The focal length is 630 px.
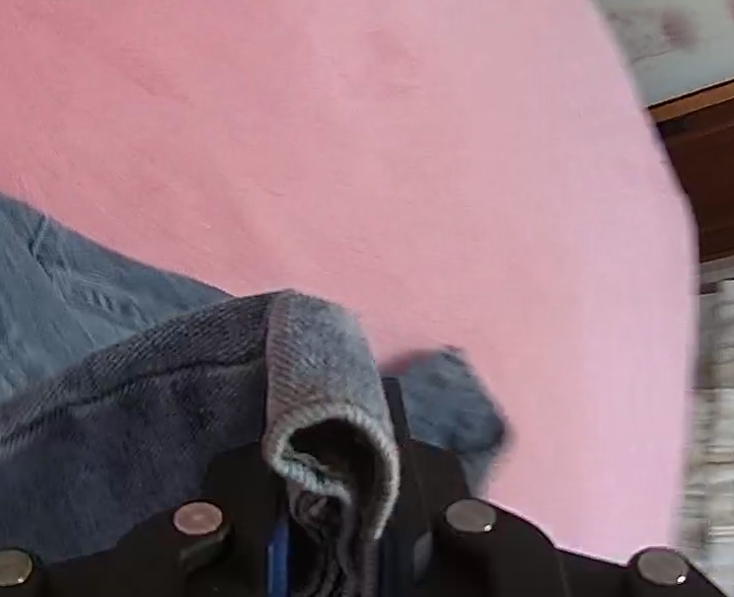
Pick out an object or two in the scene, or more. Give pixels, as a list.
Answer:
- pink bed (258, 4)

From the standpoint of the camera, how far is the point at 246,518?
0.086 metres

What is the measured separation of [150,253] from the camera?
0.349m

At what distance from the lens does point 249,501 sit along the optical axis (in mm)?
89

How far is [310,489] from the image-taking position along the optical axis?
0.090m

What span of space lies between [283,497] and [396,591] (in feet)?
0.076

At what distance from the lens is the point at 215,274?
0.380 m

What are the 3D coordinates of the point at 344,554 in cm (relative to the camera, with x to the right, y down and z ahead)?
(-0.3, 4.0, 9.2)

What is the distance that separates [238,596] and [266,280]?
34.1cm

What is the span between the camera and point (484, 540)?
0.260ft

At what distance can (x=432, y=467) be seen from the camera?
0.097m

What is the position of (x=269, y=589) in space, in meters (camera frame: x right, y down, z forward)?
(-0.013, 0.039, 0.076)

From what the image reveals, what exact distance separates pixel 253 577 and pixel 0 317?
0.255 m

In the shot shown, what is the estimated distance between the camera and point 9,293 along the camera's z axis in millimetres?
275
